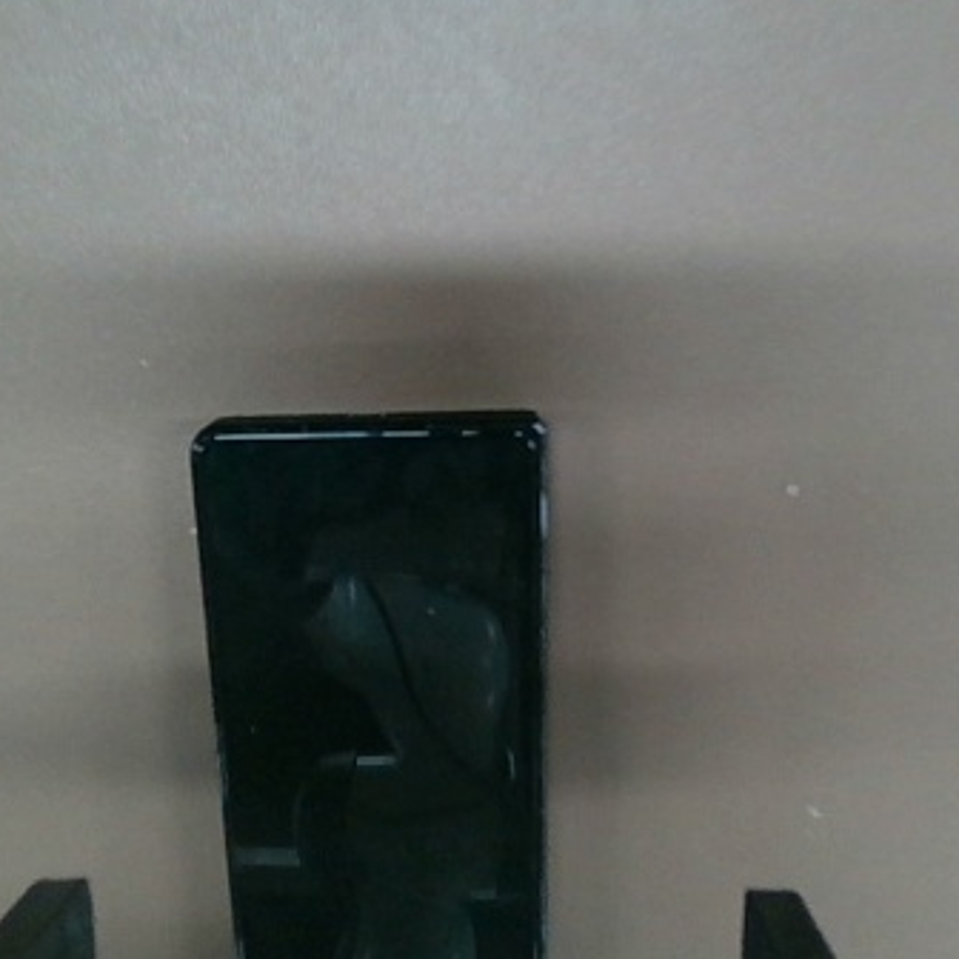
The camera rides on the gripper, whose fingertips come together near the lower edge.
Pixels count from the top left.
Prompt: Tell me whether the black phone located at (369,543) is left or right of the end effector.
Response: left

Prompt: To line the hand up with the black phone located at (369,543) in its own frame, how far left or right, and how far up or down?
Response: 0.6 inches left, 1.8 inches up

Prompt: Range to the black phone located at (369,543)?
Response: 8.7 inches

